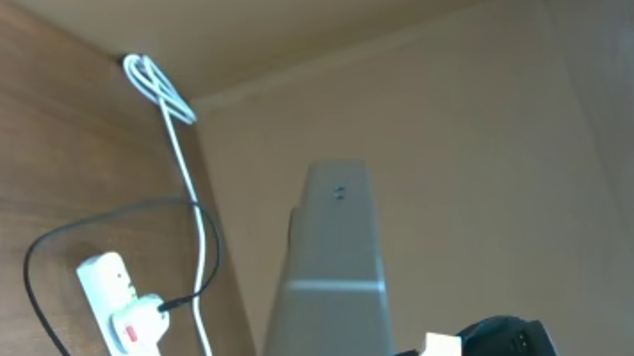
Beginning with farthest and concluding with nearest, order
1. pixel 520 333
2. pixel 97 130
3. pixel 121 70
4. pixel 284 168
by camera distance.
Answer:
pixel 284 168 → pixel 121 70 → pixel 97 130 → pixel 520 333

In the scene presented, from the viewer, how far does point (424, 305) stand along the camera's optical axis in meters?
0.946

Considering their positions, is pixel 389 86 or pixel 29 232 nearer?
pixel 29 232

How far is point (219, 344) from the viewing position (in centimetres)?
86.8

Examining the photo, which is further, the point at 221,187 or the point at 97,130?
the point at 221,187

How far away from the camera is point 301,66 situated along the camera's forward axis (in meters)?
1.030

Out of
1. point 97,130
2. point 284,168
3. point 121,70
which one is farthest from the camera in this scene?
point 284,168

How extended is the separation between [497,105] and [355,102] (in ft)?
0.780

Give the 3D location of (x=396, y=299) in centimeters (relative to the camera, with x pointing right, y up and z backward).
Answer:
(13.4, -20.6, -95.7)

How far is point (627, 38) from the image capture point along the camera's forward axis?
0.912 m

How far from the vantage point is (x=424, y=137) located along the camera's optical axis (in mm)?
976

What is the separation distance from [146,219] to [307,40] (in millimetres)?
401

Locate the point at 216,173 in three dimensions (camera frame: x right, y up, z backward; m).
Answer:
(-0.179, 0.006, -1.048)

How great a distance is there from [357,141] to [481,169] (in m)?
0.215

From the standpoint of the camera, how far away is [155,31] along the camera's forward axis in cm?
81.3

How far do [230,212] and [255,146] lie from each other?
0.411 feet

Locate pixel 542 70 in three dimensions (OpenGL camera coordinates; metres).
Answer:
(0.368, 0.174, -0.947)

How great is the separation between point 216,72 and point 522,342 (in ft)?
2.763

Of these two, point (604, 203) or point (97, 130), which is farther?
point (604, 203)

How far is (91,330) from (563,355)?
2.349 ft

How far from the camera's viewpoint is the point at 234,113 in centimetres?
105.1

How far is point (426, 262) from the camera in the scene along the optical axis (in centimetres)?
95.4

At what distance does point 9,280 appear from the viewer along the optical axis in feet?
1.677
